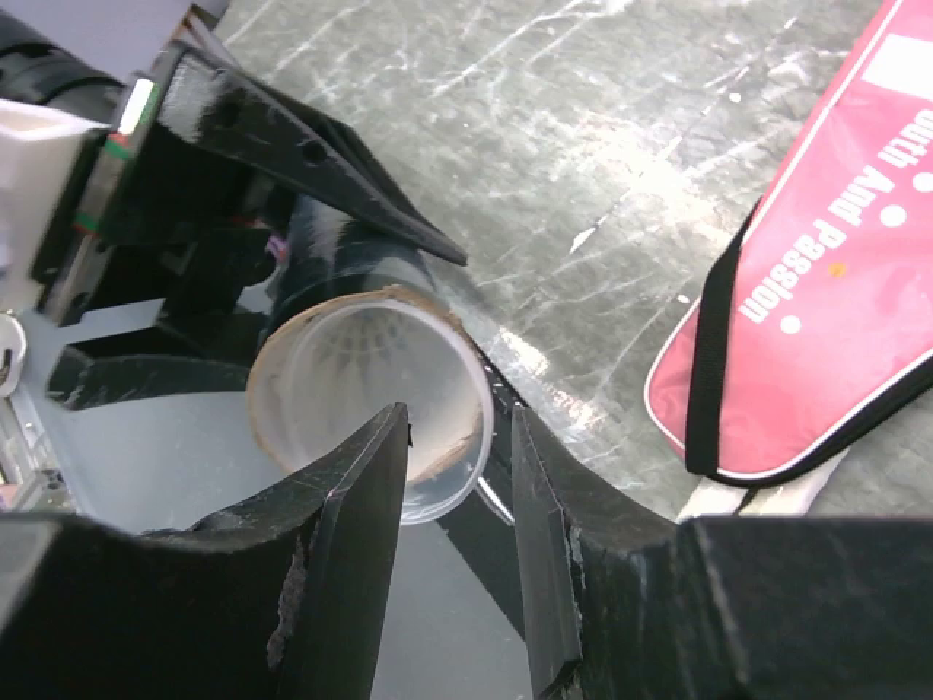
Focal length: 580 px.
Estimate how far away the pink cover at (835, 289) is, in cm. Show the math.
Actual span ≈ 24.3 cm
Edge pixels: (820, 442), (862, 37)
Span in pixels = √((862 - 820)² + (442 - 37)²) = 407 px
Depth = focal length × actual span / span in pixels = 580 × 24.3 / 407 = 34.6 cm
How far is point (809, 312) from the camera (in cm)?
32.7
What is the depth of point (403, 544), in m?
0.471
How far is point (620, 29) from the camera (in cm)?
43.1
